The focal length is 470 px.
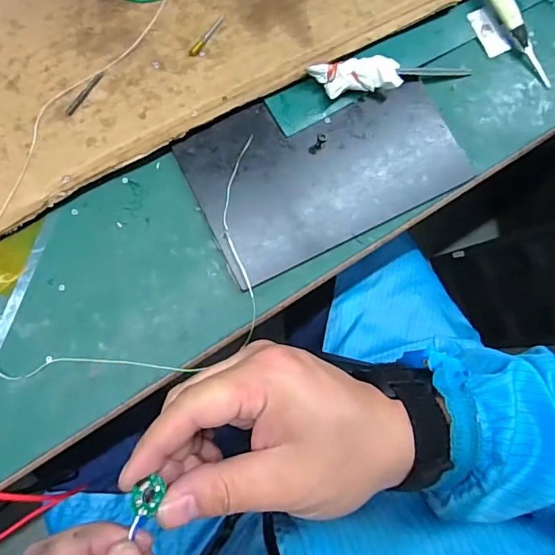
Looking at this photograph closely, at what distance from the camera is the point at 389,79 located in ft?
1.091

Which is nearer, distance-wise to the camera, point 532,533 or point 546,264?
point 532,533

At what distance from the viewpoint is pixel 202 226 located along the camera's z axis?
325mm

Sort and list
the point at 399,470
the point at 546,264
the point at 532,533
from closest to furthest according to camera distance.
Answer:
the point at 399,470 < the point at 532,533 < the point at 546,264

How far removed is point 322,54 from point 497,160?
151 mm

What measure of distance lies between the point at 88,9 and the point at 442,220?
3.198 ft

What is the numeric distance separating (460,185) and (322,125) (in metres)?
0.109

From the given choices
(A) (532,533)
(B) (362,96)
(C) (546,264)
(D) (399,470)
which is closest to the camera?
(D) (399,470)

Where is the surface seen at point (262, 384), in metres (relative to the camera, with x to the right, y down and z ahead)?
(-0.007, 0.048, 0.221)

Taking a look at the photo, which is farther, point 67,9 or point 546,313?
point 546,313

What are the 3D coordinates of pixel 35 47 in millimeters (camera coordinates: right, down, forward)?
(-172, -164, 315)

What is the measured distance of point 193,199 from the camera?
325 millimetres

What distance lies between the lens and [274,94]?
0.334 meters

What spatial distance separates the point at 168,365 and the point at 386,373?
0.137 metres

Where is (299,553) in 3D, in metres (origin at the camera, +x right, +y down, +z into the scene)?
(0.012, 0.158, 0.288)

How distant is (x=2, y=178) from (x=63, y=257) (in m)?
0.067

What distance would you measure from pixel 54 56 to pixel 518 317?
36.01 inches

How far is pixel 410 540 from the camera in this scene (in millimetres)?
285

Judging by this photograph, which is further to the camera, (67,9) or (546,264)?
(546,264)

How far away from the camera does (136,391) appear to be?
0.309m

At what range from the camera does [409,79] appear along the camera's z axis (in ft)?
1.162

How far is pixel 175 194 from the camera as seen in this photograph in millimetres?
325

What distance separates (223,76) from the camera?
0.328 meters
